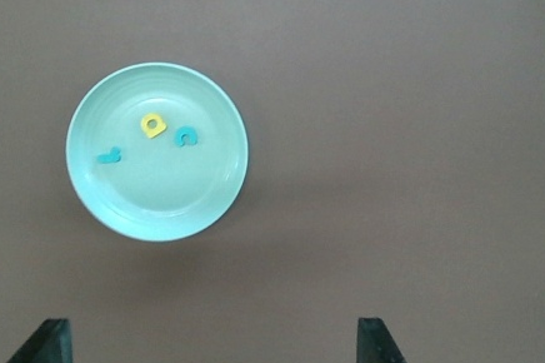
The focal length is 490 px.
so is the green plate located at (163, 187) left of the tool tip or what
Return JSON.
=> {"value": true}
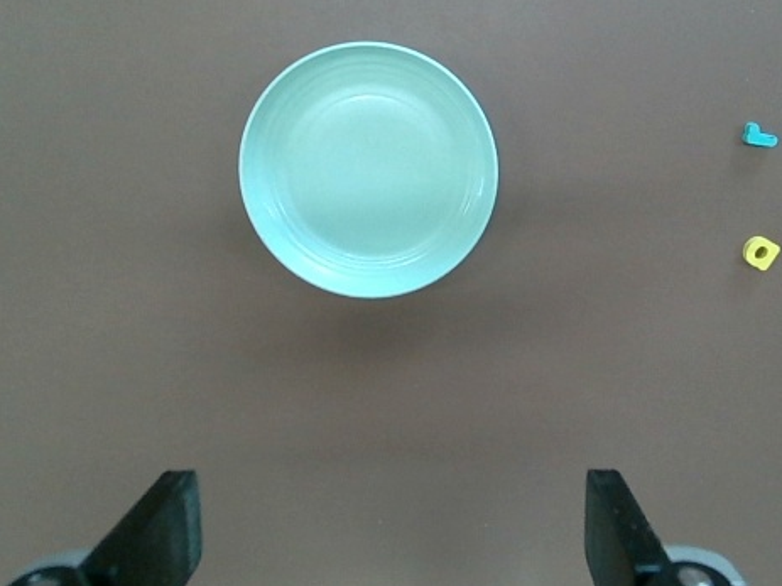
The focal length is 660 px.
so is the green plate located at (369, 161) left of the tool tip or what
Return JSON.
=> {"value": true}
